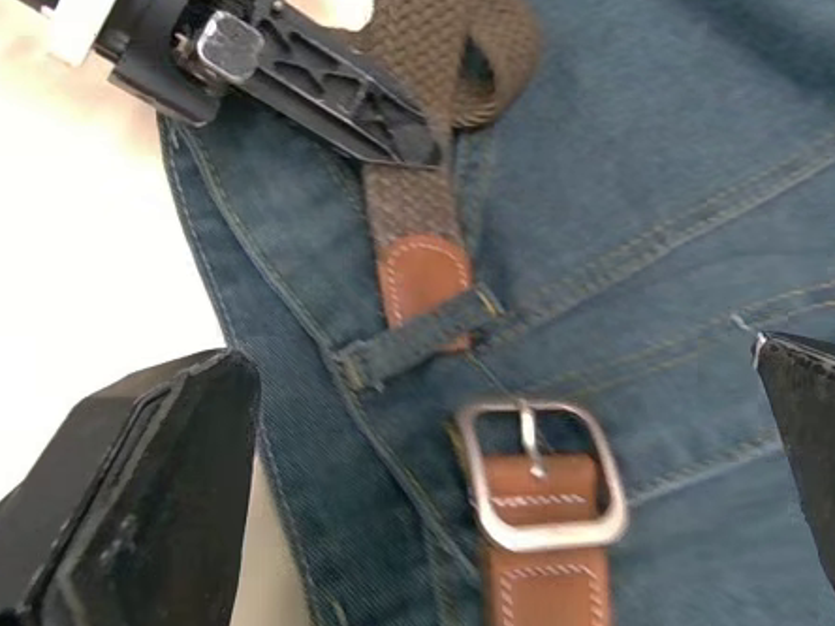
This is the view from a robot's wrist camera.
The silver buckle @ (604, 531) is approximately 3.9 centimetres in width.
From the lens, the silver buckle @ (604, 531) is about 18.2 centimetres away.
